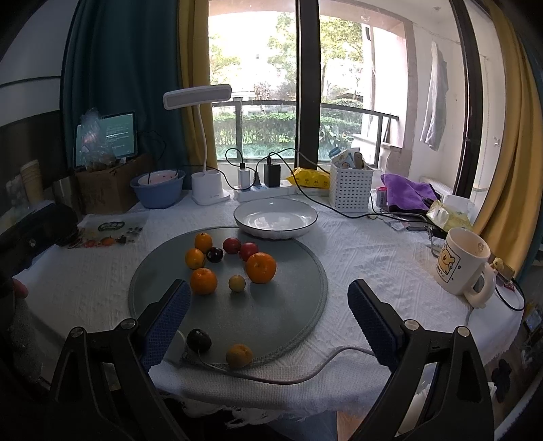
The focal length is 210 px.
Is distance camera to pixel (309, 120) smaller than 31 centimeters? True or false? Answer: false
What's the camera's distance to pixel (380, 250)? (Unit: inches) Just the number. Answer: 14.2
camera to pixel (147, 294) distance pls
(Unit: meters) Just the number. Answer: 0.262
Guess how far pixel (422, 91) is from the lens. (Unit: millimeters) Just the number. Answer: 1422
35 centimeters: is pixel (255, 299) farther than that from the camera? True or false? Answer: false
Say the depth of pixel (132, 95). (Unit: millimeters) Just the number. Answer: 504
